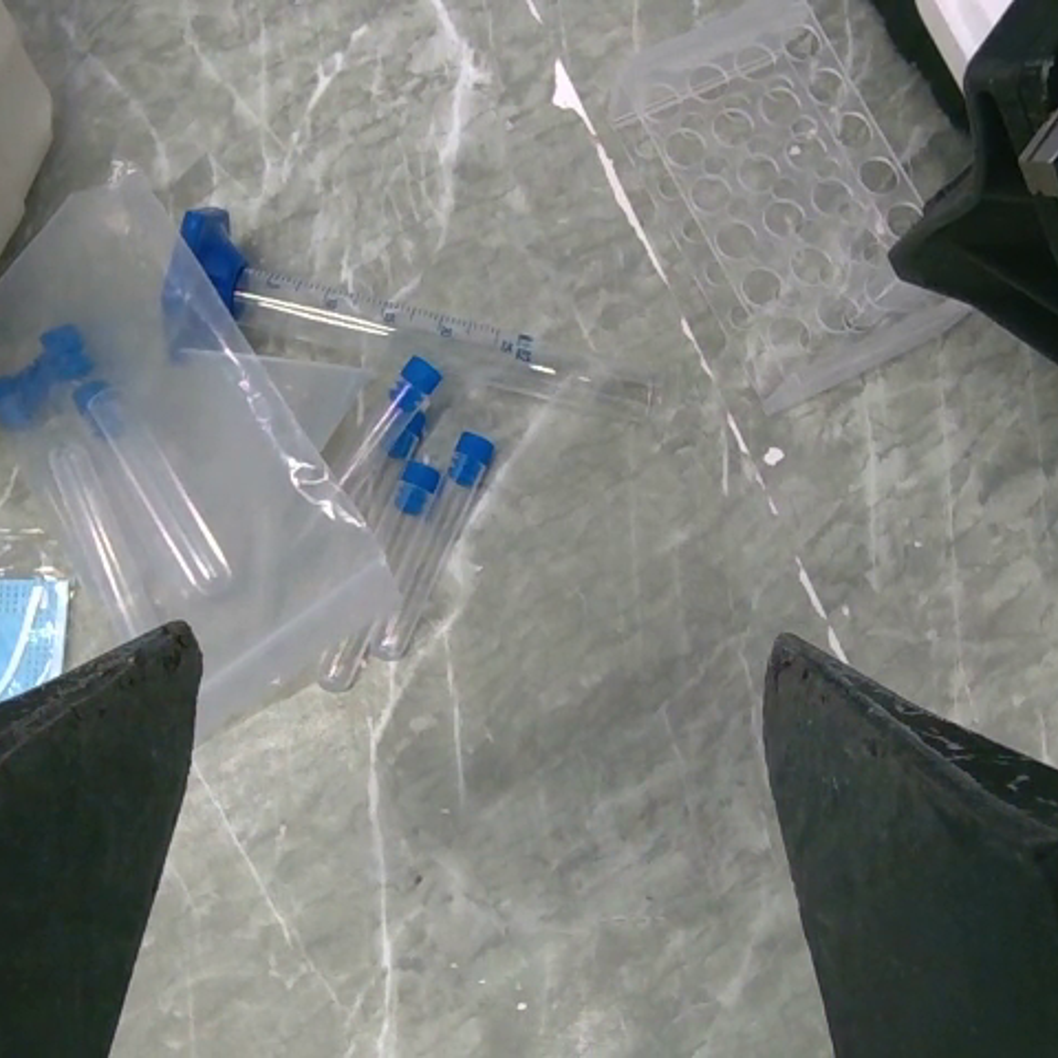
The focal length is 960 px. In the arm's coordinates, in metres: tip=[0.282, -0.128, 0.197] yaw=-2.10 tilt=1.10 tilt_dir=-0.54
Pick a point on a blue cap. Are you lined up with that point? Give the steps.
Blue cap: at (472, 452)
Where the gripper would land, going straight down: (487, 699)
Offset right in the image: about -0.007 m
Offset up in the image: about 0.084 m
Image right, in the arm's axes = (cos(yaw), sin(yaw)) = (cos(-2.10), sin(-2.10)) = (-0.505, -0.863)
Image up, in the arm's axes = (-sin(yaw), cos(yaw)) = (0.863, -0.505)
Move = offset right * image right + offset up * image up = -0.007 * (-0.505, -0.863) + 0.084 * (0.863, -0.505) = (0.076, -0.036) m
Target = tip + move = (0.282, -0.128) + (0.076, -0.036) = (0.358, -0.164) m
Length of the move = sqrt(0.076^2 + (-0.036)^2) = 0.084 m
Lined up (within 0.02 m)? 0.084 >= 0.02, so no
